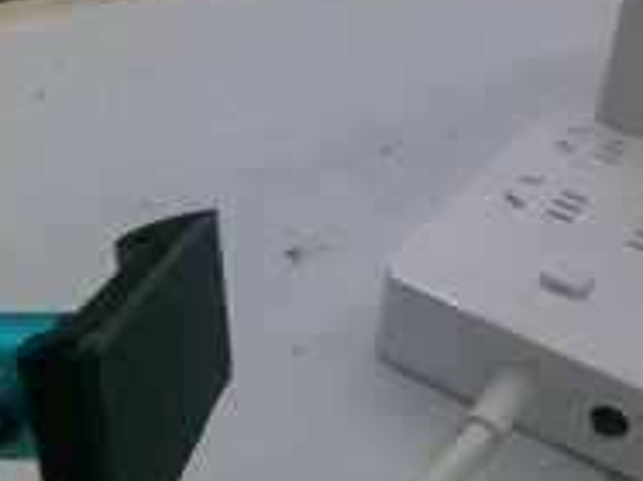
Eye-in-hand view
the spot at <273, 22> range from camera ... 408 mm.
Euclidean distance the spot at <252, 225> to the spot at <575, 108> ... 125 mm.
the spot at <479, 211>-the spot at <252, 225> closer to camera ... The spot at <479, 211>.
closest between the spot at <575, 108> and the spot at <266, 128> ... The spot at <575, 108>.
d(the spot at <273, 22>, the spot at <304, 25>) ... 17 mm.
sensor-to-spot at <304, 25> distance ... 407 mm.
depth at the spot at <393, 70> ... 364 mm.
